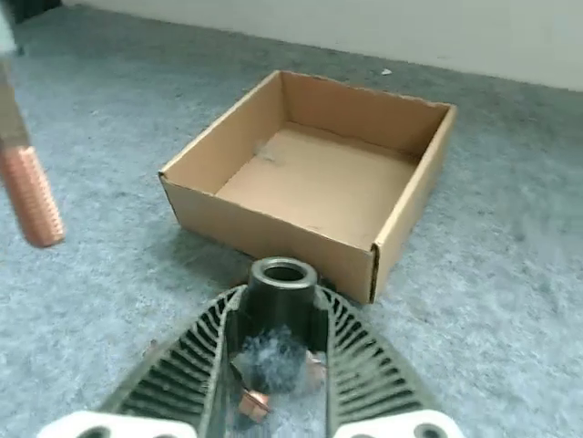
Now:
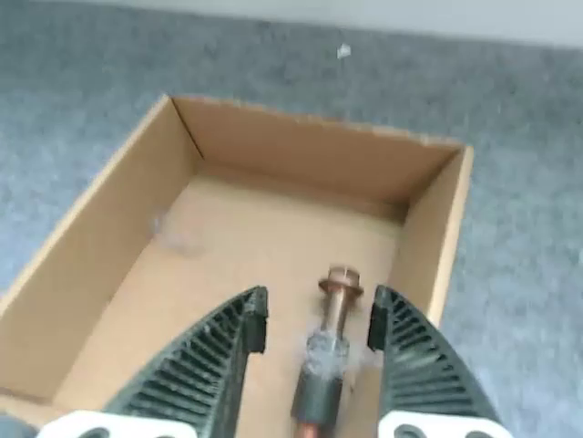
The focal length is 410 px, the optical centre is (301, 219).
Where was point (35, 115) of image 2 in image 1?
[172, 87]
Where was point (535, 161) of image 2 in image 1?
[504, 142]
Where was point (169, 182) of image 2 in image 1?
[269, 125]
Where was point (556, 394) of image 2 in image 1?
[494, 251]
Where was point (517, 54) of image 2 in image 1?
[504, 85]
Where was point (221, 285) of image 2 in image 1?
[296, 184]
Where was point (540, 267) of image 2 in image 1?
[496, 194]
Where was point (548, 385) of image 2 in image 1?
[491, 246]
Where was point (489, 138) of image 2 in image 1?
[477, 128]
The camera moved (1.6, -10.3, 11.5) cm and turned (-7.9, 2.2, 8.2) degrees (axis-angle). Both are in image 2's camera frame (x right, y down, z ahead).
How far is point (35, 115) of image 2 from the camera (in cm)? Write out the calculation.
Same point in image 1: (172, 87)
Lens distortion: small
Corrected for the turn = (172, 87) rotated by (7.9, -2.2, -8.2) degrees = (124, 42)
Shift in x = 124 - 35 = 89 px
Pixels from centre = 124 - 301 = -177 px
Depth = (focal length * move right - pixels from centre * move ahead) / shift = (410 * 1.6 - (-177) * 11.5) / 89 = (656 - (-2035.5)) / 89 = 2691.5 / 89 = 30.2 cm
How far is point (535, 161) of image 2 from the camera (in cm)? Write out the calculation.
Same point in image 1: (504, 142)
Lens distortion: small
Corrected for the turn = (504, 142) rotated by (7.9, -2.2, -8.2) degrees = (475, 55)
Shift in y = 55 - 161 = -106 px
Pixels from centre = 55 - 219 = -164 px
Depth = (focal length * move down - pixels from centre * move ahead) / shift = (410 * (-10.3) - (-164) * 11.5) / (-106) = (-4223 - (-1886)) / (-106) = -2337 / (-106) = 22.0 cm
